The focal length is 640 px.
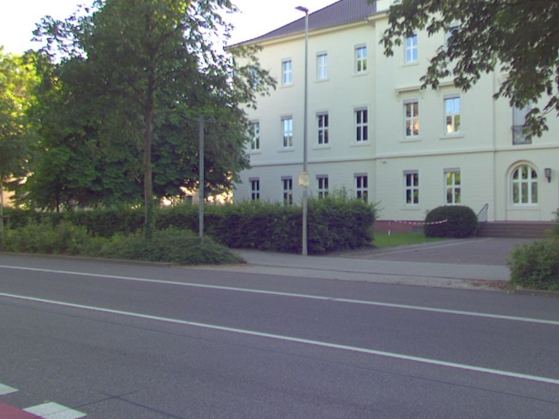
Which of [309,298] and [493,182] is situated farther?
[493,182]

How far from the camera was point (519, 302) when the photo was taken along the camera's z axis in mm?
10727

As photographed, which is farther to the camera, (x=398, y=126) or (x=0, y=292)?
(x=398, y=126)

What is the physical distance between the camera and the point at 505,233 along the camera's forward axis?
3087cm

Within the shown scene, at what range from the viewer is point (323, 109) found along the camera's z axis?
42160 millimetres

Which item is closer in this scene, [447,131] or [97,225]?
[97,225]

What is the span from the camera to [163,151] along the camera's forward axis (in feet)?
110

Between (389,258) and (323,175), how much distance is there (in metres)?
20.4

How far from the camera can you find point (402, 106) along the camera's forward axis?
37916 millimetres

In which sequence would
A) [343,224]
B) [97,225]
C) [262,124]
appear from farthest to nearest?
[262,124]
[97,225]
[343,224]

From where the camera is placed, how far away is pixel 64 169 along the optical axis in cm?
3505

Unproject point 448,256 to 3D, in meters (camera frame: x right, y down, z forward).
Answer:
(5.89, 1.57, 22.41)

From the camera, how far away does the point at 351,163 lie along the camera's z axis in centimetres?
4068

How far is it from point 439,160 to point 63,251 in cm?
2185

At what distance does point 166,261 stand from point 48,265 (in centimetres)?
382

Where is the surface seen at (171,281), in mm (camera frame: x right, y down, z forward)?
(-2371, 1536, 14311)

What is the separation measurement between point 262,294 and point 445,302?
3.23 m

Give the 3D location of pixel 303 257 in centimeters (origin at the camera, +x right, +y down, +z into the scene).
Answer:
(84, 163, 2256)

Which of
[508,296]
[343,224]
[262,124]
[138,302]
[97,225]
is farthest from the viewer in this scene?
[262,124]

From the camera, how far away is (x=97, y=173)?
3342cm

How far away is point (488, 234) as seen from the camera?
3147 centimetres

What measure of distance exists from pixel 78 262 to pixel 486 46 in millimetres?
14000

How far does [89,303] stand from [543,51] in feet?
31.1
